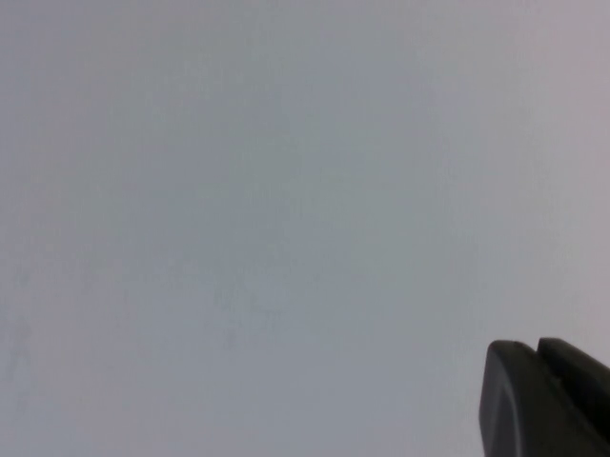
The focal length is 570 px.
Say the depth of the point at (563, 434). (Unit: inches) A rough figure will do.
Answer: About 3 inches.
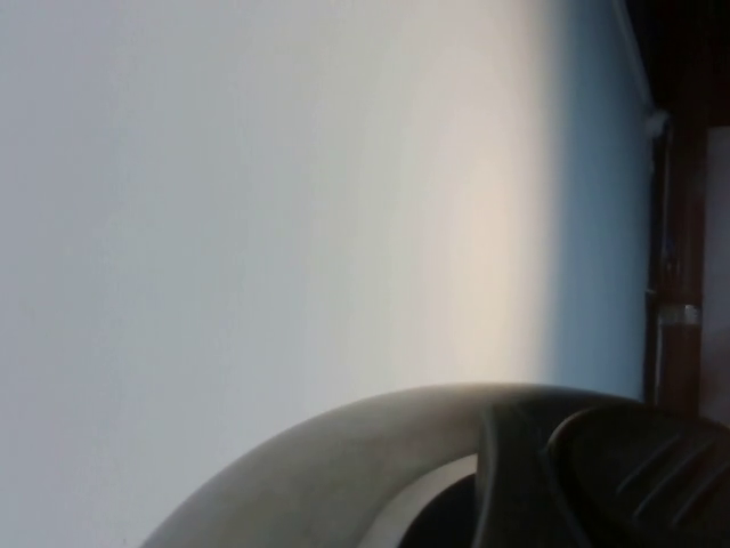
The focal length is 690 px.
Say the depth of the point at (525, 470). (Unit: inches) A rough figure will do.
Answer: About 3 inches.
